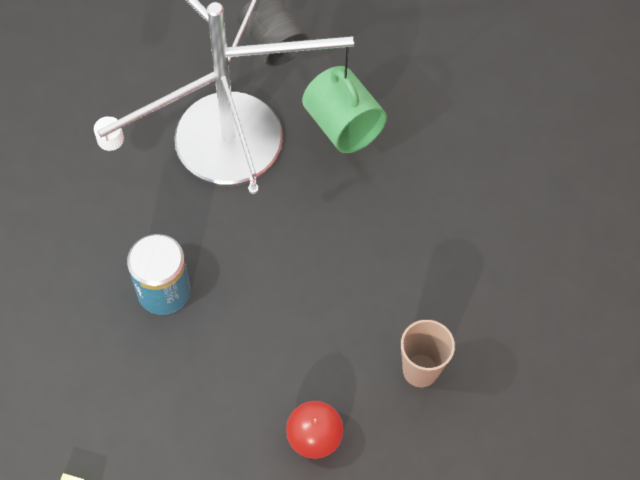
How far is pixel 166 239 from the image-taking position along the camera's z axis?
5.022 feet

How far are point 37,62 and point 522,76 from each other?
74.3cm

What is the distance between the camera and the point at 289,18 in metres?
1.613

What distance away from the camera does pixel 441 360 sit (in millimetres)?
1543

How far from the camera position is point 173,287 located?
5.025ft

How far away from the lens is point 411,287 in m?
1.627

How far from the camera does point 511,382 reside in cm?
156.8

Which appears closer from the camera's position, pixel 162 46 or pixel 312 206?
pixel 312 206

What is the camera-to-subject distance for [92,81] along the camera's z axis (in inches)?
69.56

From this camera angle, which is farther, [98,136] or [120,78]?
[120,78]

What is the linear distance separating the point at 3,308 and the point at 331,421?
1.600ft

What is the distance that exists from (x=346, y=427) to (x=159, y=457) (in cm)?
24.8

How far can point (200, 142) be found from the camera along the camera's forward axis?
170.7 cm

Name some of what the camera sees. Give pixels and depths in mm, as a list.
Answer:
- can [159,274]: 1509 mm

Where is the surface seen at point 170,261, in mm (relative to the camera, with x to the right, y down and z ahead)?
(-195, 28, 1517)

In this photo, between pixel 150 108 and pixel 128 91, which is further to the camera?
pixel 128 91

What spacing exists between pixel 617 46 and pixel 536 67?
0.136 m

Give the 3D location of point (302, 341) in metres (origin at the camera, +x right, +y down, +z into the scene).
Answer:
(-0.024, 0.139, 1.589)
